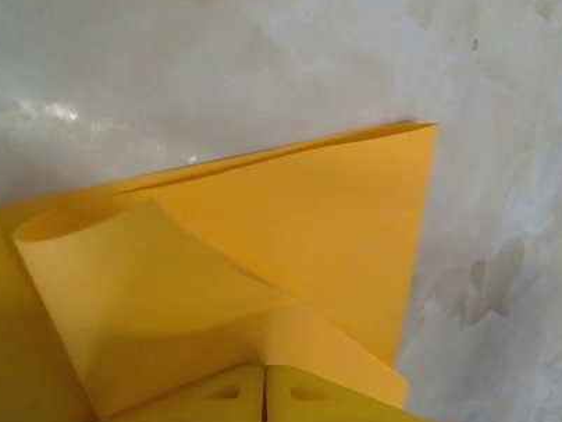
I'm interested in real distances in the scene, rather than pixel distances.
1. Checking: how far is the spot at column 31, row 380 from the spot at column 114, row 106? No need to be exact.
33 mm.
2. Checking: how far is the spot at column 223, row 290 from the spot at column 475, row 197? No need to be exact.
82 mm.
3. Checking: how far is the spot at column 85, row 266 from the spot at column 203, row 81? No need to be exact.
27 mm.
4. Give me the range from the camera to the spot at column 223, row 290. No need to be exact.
80 mm.
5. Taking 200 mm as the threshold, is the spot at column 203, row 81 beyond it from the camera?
No.
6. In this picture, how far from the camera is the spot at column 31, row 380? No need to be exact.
63 mm.
